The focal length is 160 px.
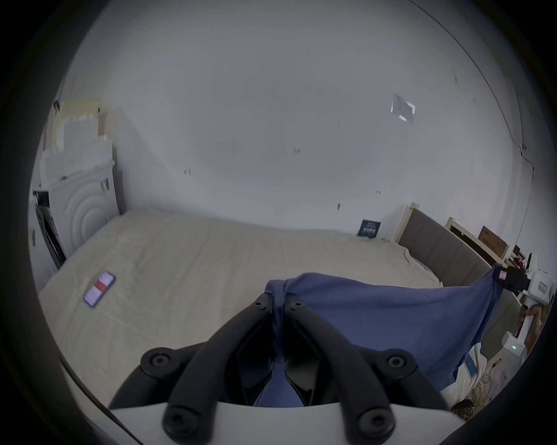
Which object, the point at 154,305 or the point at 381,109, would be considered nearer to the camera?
the point at 154,305

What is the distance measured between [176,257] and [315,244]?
27.41 inches

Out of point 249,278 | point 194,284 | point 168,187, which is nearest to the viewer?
point 194,284

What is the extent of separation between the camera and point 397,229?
3.736 ft

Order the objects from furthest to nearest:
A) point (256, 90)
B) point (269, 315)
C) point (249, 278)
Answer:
point (256, 90), point (249, 278), point (269, 315)

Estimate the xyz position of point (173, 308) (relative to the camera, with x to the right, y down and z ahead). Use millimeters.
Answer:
(-326, 265, 398)

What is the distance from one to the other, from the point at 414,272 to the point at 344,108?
1043 millimetres

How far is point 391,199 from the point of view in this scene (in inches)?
40.47

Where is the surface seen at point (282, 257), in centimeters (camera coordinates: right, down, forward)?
(1.7, 16.0, 74.6)

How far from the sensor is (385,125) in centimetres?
79.2

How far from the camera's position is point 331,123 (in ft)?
2.631

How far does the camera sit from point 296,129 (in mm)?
817

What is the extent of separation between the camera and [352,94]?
712mm

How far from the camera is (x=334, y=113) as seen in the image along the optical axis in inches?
30.43

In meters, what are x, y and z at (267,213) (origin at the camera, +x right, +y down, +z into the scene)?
(-0.071, -0.058, 1.036)

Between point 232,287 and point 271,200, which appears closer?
point 232,287

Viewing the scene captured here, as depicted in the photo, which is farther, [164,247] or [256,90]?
[256,90]

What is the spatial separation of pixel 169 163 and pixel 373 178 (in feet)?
4.362

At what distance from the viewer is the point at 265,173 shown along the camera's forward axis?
92.5cm

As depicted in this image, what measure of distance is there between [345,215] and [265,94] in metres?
0.908

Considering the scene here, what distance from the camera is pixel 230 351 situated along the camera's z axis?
50 millimetres

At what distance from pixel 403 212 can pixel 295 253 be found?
0.997 m

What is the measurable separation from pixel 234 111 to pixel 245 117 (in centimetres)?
7.3
